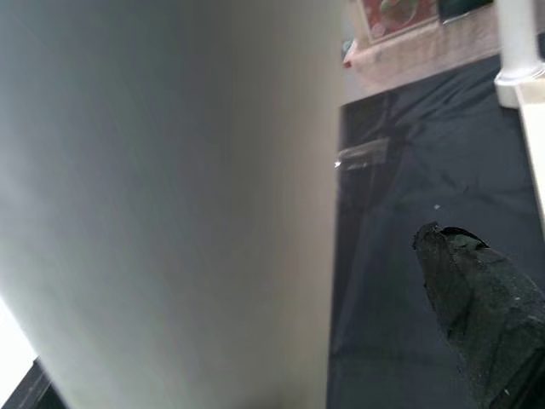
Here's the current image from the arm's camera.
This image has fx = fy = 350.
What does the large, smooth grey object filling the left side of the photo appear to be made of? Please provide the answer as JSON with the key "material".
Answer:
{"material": "metal"}
I'd like the distance from the camera to the leg located at <171, 205>. Answer in cm. Round it. Format: JSON
Answer:
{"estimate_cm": 4}
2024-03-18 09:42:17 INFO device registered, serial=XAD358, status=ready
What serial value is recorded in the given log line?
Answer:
The recorded serial value is XAD358.
camera to the spot at <359, 292> longer than camera to the spot at <511, 333>? Format: JSON
Answer:
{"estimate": true}
The spot at <499, 325> or the spot at <134, 20>, farther from camera? Format: JSON
Answer:
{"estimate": "spot at <499, 325>"}
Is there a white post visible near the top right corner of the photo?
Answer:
Yes, there is.
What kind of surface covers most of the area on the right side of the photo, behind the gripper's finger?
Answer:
A dark, wrinkled sheet
